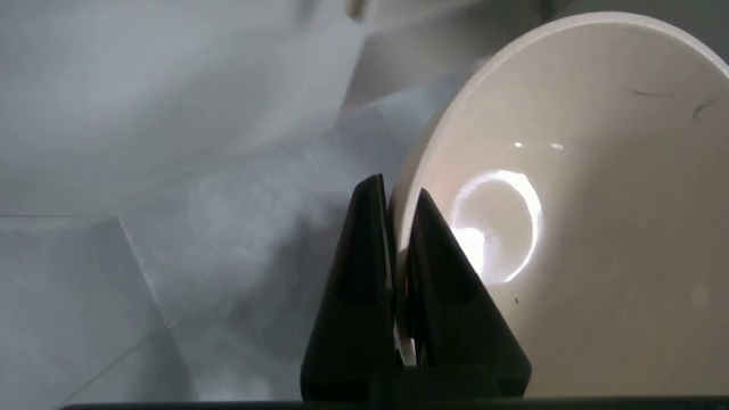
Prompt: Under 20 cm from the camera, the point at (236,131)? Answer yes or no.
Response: No

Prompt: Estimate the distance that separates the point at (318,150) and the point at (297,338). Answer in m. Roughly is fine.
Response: 0.39 m

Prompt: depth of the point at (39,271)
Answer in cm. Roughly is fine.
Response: 48 cm

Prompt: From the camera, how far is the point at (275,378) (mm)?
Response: 760 mm

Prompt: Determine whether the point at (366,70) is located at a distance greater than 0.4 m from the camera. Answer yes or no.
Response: Yes

